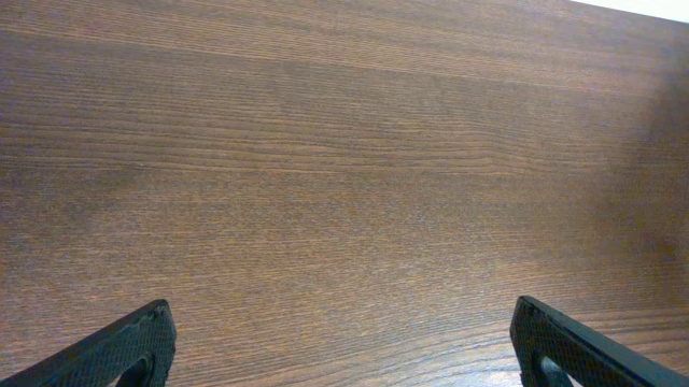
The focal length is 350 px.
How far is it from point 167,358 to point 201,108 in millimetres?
215

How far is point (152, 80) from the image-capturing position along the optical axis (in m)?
0.262

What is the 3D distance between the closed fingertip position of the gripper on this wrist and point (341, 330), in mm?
154

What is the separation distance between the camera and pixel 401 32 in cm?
35.4

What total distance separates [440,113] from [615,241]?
0.693ft

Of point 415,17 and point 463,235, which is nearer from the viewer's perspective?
point 463,235

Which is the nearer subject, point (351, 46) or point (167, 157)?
point (167, 157)

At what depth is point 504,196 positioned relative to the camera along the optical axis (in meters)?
0.317

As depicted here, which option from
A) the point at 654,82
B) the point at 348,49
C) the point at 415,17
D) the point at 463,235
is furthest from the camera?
the point at 654,82

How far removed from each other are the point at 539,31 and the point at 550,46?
0.023 m

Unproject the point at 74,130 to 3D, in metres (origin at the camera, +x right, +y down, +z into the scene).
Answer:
(-0.184, -0.044, 0.235)

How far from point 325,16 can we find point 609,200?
0.339 metres

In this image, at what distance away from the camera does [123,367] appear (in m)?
0.074

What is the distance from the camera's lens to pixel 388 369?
0.237 meters

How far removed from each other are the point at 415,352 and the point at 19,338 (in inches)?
9.31

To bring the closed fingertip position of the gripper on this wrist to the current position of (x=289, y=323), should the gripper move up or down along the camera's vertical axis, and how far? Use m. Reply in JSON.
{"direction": "down", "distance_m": 0.051}

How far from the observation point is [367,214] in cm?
27.3

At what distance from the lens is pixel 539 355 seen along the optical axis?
8.3 cm

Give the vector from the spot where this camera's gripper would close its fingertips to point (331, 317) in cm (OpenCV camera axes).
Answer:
(-0.9, 5.0, 14.4)

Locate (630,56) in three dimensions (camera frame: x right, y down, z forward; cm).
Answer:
(37.8, -18.4, 46.0)

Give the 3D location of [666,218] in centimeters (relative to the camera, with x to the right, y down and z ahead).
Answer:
(34.2, 2.6, 36.8)

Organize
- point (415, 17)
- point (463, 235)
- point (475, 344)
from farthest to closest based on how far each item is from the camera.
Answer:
1. point (415, 17)
2. point (463, 235)
3. point (475, 344)

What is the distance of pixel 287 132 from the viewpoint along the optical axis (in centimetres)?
27.9

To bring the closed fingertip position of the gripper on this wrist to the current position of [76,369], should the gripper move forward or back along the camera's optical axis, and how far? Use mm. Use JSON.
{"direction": "back", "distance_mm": 33}

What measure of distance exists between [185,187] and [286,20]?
0.181 metres

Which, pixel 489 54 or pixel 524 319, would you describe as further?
pixel 489 54

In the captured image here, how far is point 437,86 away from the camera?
342 millimetres
